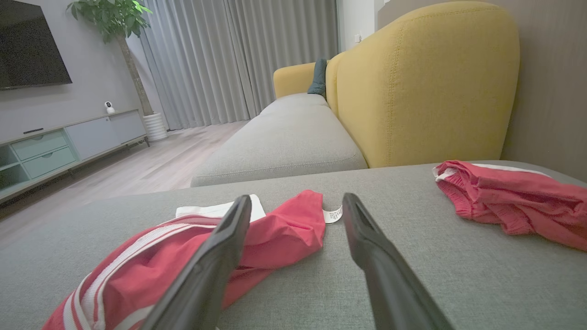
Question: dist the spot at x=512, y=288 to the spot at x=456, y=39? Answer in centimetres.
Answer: 49.4 centimeters

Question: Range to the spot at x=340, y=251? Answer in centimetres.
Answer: 25.2 centimeters

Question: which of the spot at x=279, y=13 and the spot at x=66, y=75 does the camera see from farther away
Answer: the spot at x=279, y=13

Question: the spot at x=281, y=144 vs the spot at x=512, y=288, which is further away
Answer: the spot at x=281, y=144

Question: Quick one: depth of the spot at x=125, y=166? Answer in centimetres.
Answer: 229.5 centimeters

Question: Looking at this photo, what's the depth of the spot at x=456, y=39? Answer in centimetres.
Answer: 45.3 centimeters

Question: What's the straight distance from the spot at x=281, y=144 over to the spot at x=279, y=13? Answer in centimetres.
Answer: 341.3 centimeters

